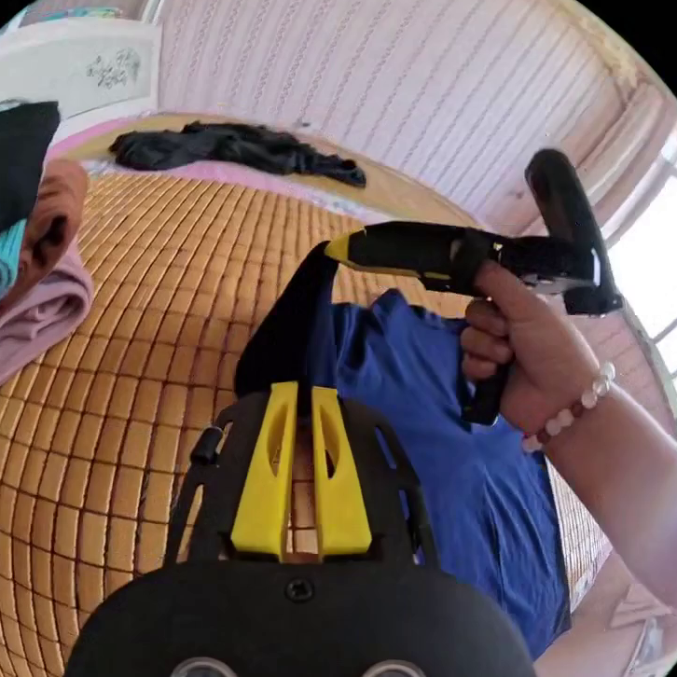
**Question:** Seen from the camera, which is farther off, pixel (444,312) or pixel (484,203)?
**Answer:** pixel (484,203)

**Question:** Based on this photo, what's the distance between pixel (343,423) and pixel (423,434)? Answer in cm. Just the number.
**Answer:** 24.5

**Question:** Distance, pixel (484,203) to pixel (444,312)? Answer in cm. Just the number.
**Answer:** 177.8

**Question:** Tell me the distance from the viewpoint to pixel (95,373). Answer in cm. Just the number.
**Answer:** 18.3

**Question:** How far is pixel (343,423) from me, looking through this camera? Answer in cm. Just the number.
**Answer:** 9.4

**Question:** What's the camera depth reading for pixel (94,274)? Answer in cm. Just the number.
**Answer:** 24.3

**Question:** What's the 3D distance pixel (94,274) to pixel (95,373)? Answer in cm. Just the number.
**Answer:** 15.5

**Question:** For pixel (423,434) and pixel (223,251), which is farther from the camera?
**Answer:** pixel (223,251)

